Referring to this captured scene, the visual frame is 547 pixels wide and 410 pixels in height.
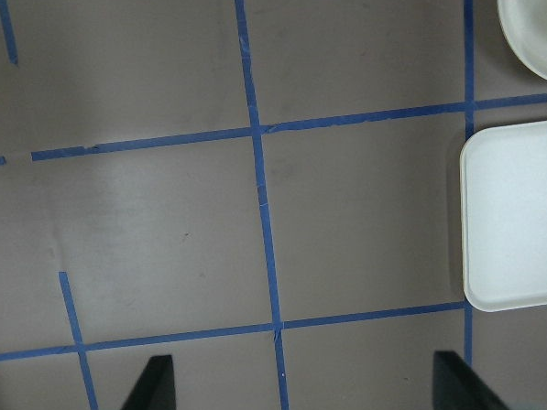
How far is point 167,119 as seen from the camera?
46.5 cm

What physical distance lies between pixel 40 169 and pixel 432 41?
45.3 centimetres

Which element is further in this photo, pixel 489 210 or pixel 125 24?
pixel 489 210

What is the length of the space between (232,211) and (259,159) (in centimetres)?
6.9

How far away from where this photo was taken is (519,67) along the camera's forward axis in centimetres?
46.1

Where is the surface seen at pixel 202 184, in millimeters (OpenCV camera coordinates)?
(-81, -23, 483)

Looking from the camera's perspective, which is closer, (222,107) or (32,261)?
(222,107)

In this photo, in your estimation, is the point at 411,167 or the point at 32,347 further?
the point at 32,347

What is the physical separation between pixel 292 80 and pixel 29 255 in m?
0.367

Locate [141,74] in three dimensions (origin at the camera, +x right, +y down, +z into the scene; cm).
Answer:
(-14.1, -14.0, 45.4)

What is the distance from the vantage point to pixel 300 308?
0.520 metres

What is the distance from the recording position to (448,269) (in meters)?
0.513

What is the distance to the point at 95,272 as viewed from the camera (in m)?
0.504

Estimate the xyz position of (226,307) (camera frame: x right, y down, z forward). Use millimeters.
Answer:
(-57, 126, 518)

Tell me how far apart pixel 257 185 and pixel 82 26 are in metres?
0.248

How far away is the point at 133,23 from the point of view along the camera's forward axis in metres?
0.442

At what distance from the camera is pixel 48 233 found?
1.613ft

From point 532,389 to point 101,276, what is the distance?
22.56 inches

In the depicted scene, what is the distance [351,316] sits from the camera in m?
0.524

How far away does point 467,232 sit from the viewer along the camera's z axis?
1.642 feet

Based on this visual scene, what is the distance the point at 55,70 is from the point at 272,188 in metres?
0.266
